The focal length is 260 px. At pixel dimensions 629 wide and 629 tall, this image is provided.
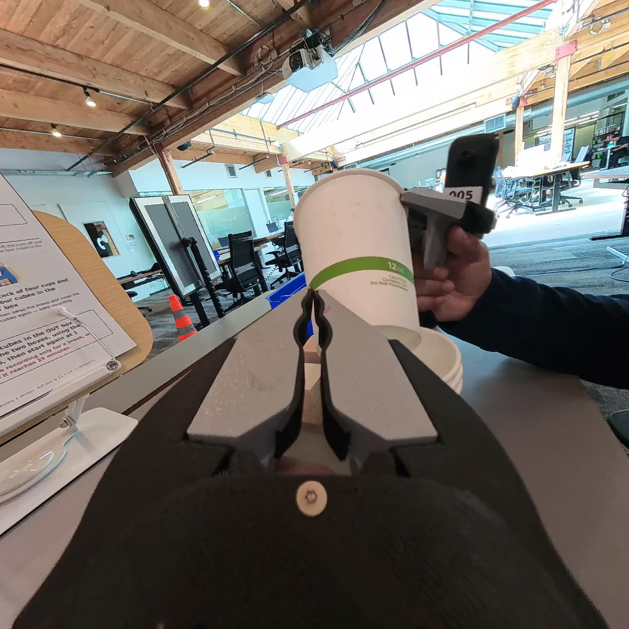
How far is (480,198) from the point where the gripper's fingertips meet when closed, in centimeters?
24.1

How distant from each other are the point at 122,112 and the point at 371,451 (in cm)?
678.6

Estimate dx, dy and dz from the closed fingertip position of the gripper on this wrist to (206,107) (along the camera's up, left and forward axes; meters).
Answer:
(3.464, 1.812, 4.291)

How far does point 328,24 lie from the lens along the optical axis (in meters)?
3.397

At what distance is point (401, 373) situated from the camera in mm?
82

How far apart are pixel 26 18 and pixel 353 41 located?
3543 mm

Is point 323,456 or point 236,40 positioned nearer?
point 323,456

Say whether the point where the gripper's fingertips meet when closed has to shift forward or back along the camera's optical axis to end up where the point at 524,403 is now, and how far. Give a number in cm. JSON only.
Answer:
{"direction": "forward", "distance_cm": 11.6}

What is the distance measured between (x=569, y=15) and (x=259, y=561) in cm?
706.3

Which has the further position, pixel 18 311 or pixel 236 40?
pixel 236 40

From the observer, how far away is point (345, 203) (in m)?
0.162

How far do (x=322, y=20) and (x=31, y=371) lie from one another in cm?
501.2

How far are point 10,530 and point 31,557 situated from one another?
6.4 centimetres

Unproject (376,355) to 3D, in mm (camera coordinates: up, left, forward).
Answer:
(-14, -21, 89)

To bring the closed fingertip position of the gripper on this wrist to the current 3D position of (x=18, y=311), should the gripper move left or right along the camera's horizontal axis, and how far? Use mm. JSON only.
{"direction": "left", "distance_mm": 326}

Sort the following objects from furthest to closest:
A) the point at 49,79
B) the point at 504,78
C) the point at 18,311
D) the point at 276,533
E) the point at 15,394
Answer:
the point at 504,78
the point at 49,79
the point at 18,311
the point at 15,394
the point at 276,533

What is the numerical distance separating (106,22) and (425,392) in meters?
4.921

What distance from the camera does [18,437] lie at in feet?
1.417

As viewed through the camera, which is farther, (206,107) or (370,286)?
(206,107)

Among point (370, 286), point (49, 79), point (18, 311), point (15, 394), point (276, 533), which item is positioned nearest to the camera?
point (276, 533)

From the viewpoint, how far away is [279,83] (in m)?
3.899

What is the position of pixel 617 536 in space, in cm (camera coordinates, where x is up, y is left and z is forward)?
(-13.7, -18.8, 16.3)

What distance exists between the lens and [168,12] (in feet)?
9.886

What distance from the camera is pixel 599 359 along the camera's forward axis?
0.940 feet

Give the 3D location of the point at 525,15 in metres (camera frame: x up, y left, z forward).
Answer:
(4.731, -3.340, 4.181)

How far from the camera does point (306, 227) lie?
17.4 centimetres

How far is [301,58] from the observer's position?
3051 mm
